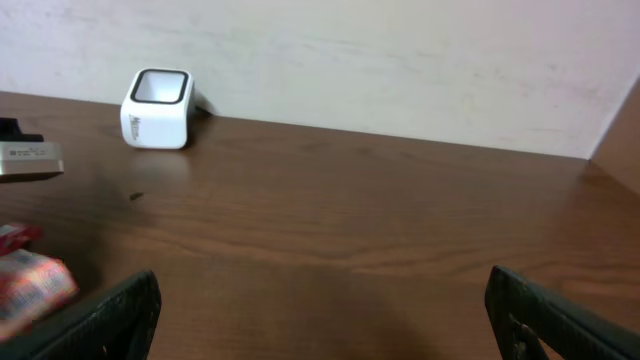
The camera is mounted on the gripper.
<question>Need the farther of pixel (258, 74) and pixel (164, 296) from the camera. Answer in a sentence.</question>
<answer>Pixel (258, 74) is more distant.</answer>
<question>How far apart, point to point, are pixel (304, 313) and pixel (235, 80)? Tell me briefly.</question>
<answer>Looks like 43.5 cm.</answer>
<question>Depth of pixel (235, 80) from the viewer? Tell me briefly.</question>
<answer>Roughly 57.1 cm.</answer>
<question>Quick check: how far is pixel (291, 136) from pixel (164, 296)? Tell me briefly.</question>
<answer>Somewhere around 35.2 cm.</answer>
<question>Answer this for the image: pixel (291, 136) closer to the camera than pixel (304, 313)? Return a boolean.</question>
<answer>False</answer>
<question>What's the range from the camera to pixel (556, 169)? Tell me briefly.</question>
<answer>Close to 58.2 cm.</answer>
